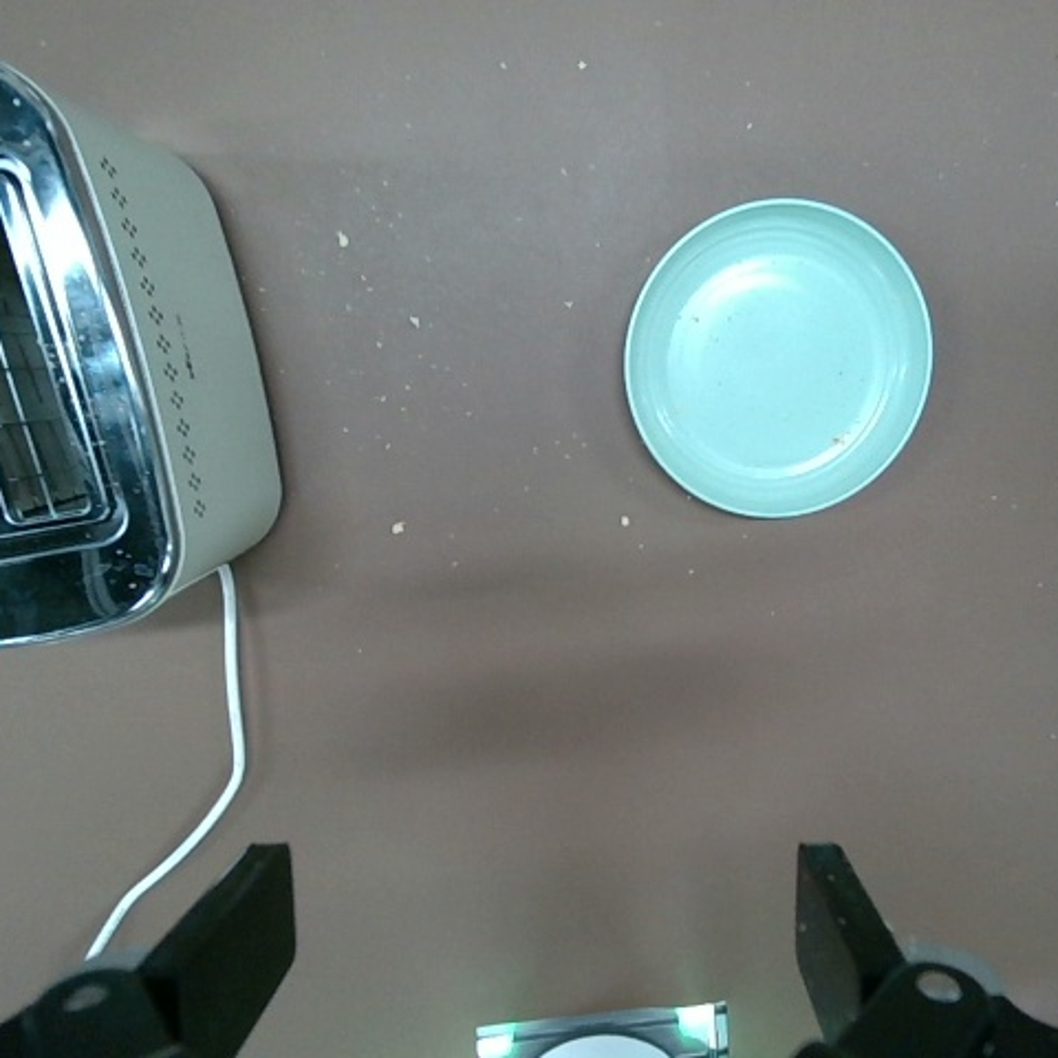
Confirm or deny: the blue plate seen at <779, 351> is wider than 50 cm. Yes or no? No
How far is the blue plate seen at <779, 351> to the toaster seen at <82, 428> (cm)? 39.6
